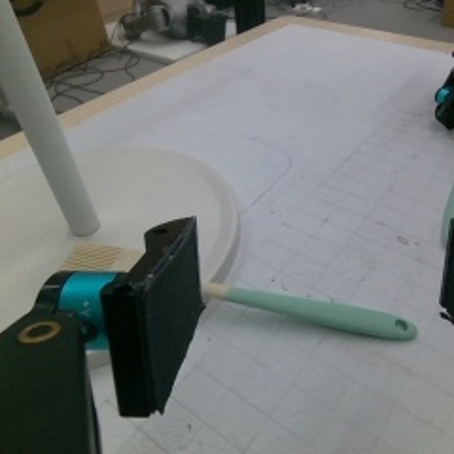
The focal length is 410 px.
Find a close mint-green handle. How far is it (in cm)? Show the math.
Position in the image: (360, 320)
Edges: (228, 292), (415, 332)
Apparent size = sqrt((415 - 228)**2 + (332 - 292)**2) = 191 px
Real size ~ 10.6 cm
Depth = focal length * real size / apparent size = 410 * 10.6 / 191 = 22.8 cm
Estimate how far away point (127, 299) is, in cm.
6.7
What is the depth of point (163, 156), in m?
0.348
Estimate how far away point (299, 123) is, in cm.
41.0
